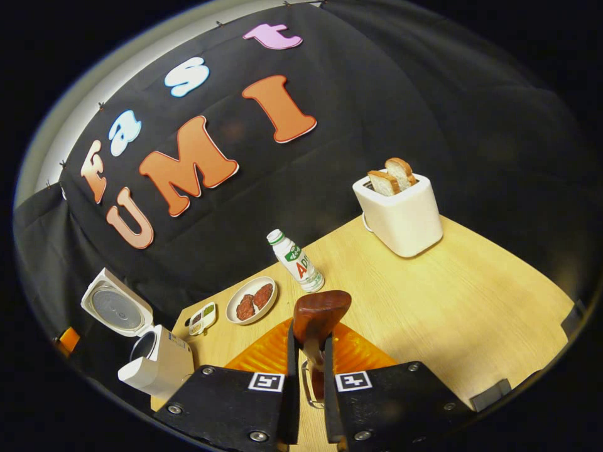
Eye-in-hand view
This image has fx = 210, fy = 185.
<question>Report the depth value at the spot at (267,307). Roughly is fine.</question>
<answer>~487 mm</answer>
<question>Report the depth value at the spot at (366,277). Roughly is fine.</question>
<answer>~420 mm</answer>
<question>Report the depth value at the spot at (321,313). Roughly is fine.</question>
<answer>~93 mm</answer>
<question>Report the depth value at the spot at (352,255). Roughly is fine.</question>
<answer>~527 mm</answer>
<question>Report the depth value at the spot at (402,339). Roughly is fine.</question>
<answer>~239 mm</answer>
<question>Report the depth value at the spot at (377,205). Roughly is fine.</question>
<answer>~361 mm</answer>
